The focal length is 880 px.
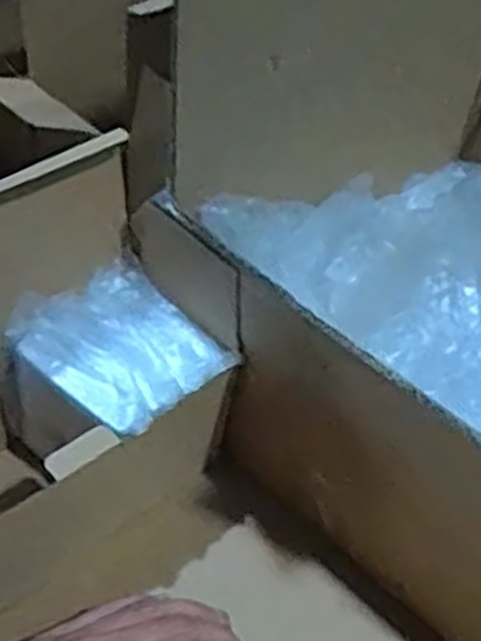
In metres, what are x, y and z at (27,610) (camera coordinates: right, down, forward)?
(-0.118, 0.160, 0.465)

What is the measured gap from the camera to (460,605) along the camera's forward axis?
1.494 feet

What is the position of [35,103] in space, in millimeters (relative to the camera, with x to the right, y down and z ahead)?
(-139, -145, 611)

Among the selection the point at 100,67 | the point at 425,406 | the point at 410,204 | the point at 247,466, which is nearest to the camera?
the point at 425,406

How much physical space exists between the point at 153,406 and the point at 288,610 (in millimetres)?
141

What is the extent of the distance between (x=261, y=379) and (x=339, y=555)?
0.119m

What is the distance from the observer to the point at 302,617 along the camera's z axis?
48.1cm

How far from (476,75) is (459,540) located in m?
0.343

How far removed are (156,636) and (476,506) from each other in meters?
0.166

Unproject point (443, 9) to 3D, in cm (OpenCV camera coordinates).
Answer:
(12.3, -18.8, 58.6)

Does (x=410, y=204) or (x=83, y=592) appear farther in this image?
(x=410, y=204)

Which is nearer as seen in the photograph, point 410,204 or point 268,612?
point 268,612

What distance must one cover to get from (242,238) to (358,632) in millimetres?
233

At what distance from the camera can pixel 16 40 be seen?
0.772 metres

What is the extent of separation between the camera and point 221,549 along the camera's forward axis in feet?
1.657

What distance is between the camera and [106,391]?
18.40 inches

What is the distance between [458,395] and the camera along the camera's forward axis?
476 millimetres

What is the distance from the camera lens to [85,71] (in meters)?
0.833

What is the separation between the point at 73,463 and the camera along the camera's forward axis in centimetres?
42.4

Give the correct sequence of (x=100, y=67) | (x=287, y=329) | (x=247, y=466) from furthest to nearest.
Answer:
1. (x=100, y=67)
2. (x=247, y=466)
3. (x=287, y=329)

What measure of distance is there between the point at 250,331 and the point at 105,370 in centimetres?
8.1

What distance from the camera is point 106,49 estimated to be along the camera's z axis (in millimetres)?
803

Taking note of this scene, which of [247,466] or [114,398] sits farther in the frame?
[247,466]
